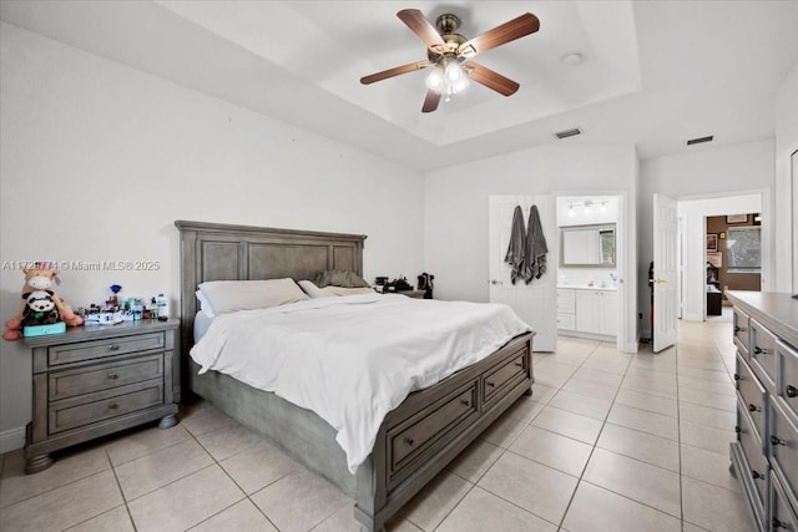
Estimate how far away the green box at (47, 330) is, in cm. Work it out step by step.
Edges: (22, 333), (66, 327)
Physical size ≈ 26.2 cm
Size in pixels = √((66 - 22)² + (333 - 327)²) = 44 px
Focal length ≈ 340 px
Distance from the camera = focal length × physical size / size in pixels = 340 × 26.2 / 44 = 202.5 cm
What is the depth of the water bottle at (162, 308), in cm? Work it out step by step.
Edges: (161, 293), (163, 320)
Physical size ≈ 21.8 cm
Size in pixels = √((163 - 161)² + (320 - 293)²) = 27 px
Distance from the camera = focal length × physical size / size in pixels = 340 × 21.8 / 27 = 274.5 cm
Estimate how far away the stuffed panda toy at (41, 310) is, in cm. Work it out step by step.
Edges: (22, 320), (61, 320)
Physical size ≈ 23.5 cm
Size in pixels = 61 - 22 = 39 px
Distance from the camera = focal length × physical size / size in pixels = 340 × 23.5 / 39 = 204.9 cm
